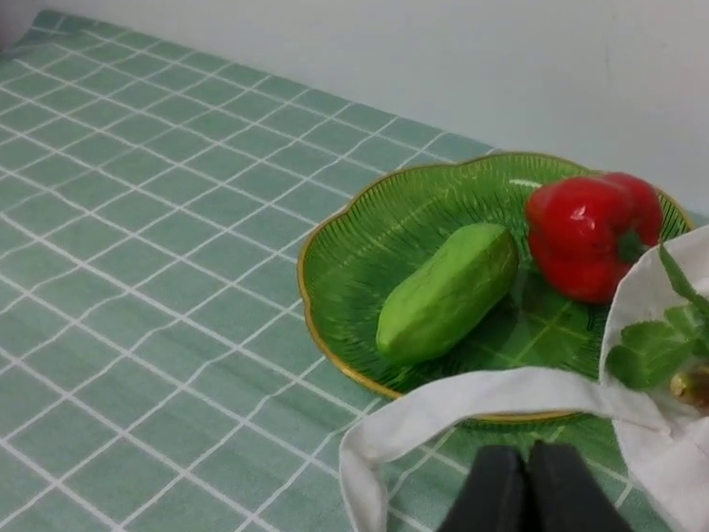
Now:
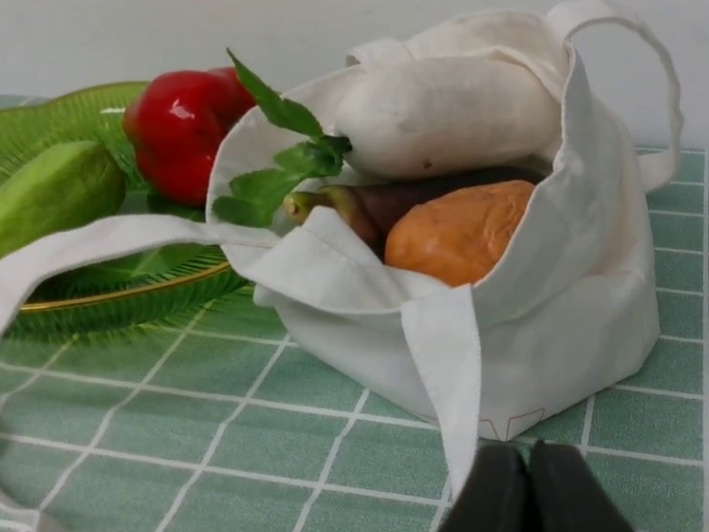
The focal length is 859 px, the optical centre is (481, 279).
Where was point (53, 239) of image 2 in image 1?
[478, 379]
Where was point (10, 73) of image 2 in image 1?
[429, 106]
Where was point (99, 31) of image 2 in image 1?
[512, 88]
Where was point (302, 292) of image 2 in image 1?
[684, 516]
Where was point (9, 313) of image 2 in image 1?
[431, 429]
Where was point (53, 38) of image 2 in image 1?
[472, 86]
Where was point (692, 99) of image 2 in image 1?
out of view
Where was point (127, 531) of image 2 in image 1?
out of view
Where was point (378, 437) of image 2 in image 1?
out of view
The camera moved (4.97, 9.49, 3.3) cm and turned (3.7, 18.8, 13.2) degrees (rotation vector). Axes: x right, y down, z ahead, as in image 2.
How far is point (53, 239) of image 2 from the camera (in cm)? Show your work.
In image 1: (478, 379)
Lens distortion: small
With the camera's turn undone = (478, 379) rotated by (-3.7, -18.8, -13.2) degrees = (218, 474)
Shift in y = 474 - 239 = 235 px
Pixels from centre = 474 - 279 = 195 px
Depth = (focal length * move down - pixels from centre * move ahead) / shift = (859 * 9.49 - 195 * 3.3) / 235 = (8151.91 - 643.5) / 235 = 7508.41 / 235 = 32.0 cm
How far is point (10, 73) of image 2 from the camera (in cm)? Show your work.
In image 1: (429, 106)
Lens distortion: small
With the camera's turn undone = (429, 106) rotated by (-3.7, -18.8, -13.2) degrees = (98, 203)
Shift in y = 203 - 73 = 130 px
Pixels from centre = 203 - 279 = -76 px
Depth = (focal length * move down - pixels from centre * move ahead) / shift = (859 * 9.49 - (-76) * 3.3) / 130 = (8151.91 - (-250.8)) / 130 = 8402.71 / 130 = 64.6 cm
